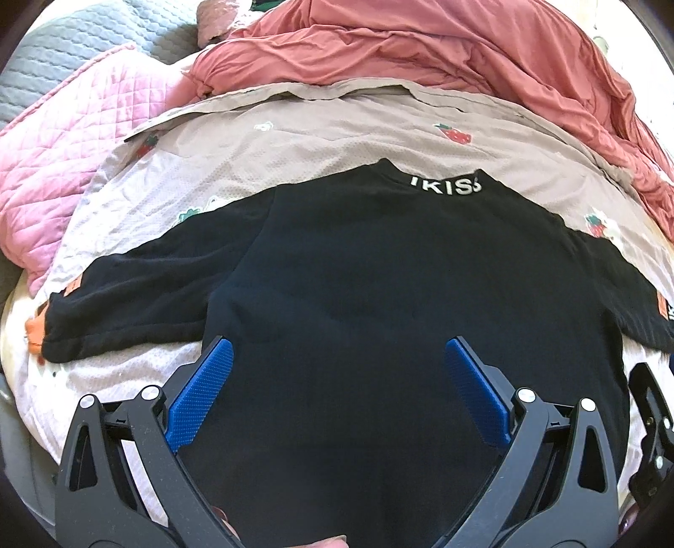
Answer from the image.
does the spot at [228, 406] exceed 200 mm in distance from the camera no
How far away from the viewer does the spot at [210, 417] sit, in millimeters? 140 mm
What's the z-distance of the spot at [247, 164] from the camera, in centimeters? 32.2 cm
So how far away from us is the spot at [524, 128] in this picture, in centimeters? 36.3 cm
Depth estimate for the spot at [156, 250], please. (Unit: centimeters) 23.6 cm
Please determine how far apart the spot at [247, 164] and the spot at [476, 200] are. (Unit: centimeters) 29.7 cm
